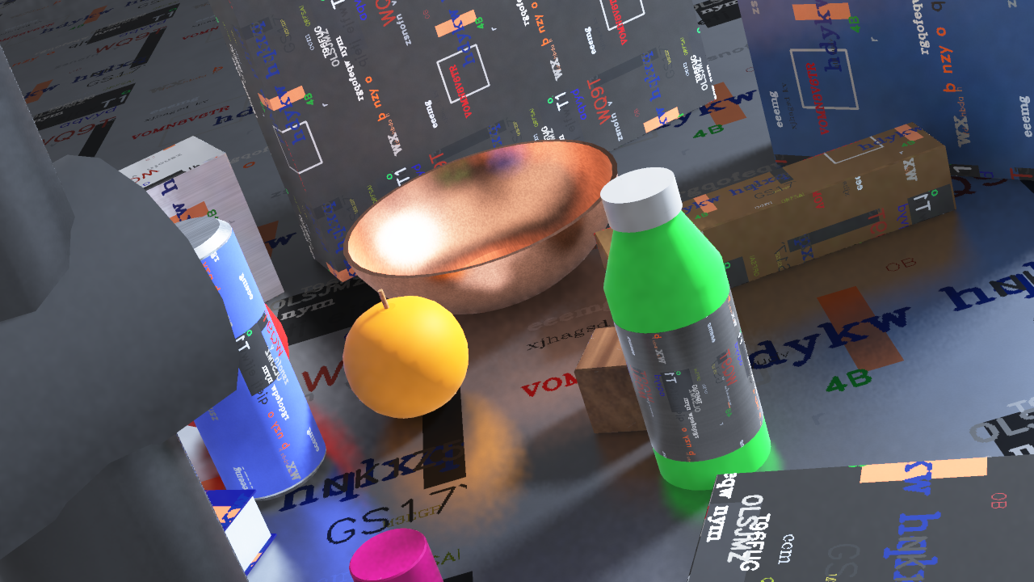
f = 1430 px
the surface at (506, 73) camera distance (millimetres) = 905
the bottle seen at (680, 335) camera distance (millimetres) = 565
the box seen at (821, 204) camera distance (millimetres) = 732
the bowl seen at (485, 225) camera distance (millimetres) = 879
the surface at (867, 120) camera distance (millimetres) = 798
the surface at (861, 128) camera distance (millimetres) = 804
